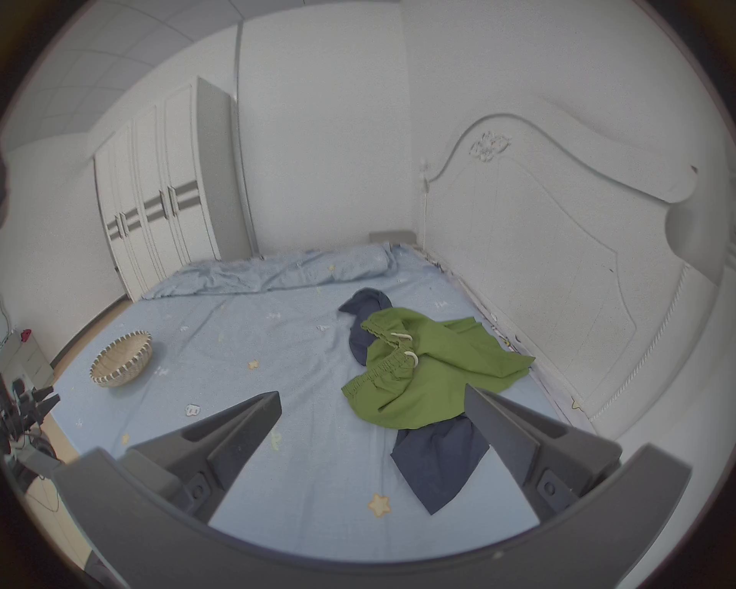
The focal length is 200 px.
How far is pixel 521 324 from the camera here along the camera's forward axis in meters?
0.47

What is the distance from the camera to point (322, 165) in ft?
4.97

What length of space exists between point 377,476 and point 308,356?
331mm

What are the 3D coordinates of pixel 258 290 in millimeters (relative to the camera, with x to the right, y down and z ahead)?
(-503, -21, 849)

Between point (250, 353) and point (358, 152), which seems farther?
point (358, 152)

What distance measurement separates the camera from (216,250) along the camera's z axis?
129.4cm

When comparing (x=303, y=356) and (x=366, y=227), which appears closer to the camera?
(x=303, y=356)

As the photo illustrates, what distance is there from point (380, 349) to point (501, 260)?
18.05 inches

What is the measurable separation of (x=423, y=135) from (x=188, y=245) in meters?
1.95

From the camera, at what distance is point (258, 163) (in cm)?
144.4

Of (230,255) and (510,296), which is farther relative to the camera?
(230,255)

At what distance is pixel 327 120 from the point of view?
1.33 m

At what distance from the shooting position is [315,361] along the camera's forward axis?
487mm

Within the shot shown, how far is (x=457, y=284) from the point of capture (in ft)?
2.59

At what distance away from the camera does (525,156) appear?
0.35 meters

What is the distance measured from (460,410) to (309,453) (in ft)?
0.92

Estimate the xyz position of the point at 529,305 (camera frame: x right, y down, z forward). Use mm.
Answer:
(431, 27, 433)

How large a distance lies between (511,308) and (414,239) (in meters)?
1.15

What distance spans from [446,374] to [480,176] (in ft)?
2.12

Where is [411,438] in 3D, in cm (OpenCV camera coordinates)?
(7.3, 23.9, 28.2)

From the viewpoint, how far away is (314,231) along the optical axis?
1779mm

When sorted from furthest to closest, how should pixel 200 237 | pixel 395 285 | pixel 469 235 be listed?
pixel 200 237, pixel 395 285, pixel 469 235

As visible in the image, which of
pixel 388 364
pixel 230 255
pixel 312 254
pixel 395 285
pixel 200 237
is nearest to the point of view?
pixel 388 364
